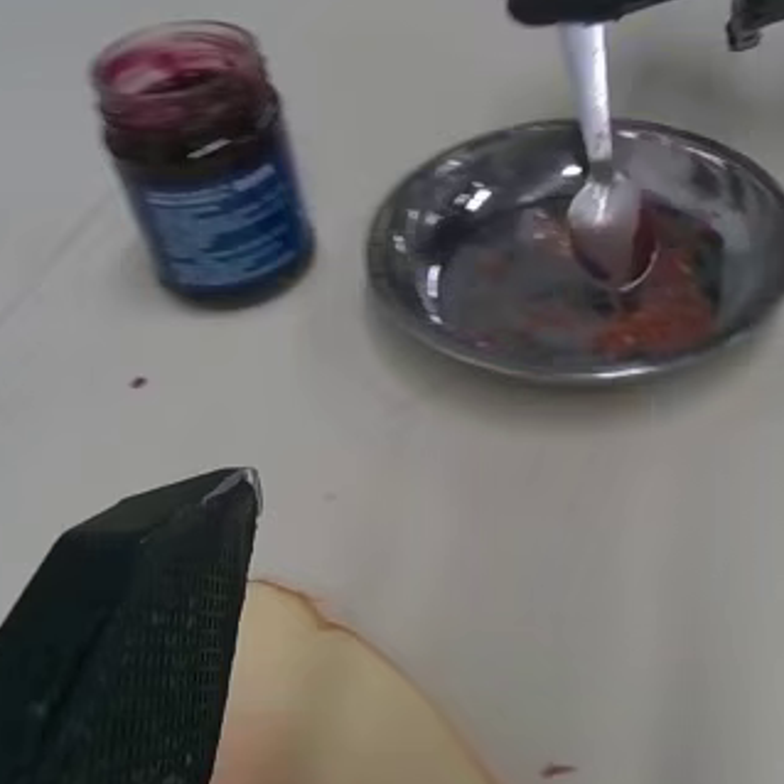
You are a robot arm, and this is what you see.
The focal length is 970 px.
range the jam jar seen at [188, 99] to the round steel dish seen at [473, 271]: 10 centimeters.
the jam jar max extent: 9 centimeters.
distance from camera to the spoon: 32 centimeters.
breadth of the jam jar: 5 centimeters.
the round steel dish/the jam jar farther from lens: The round steel dish.
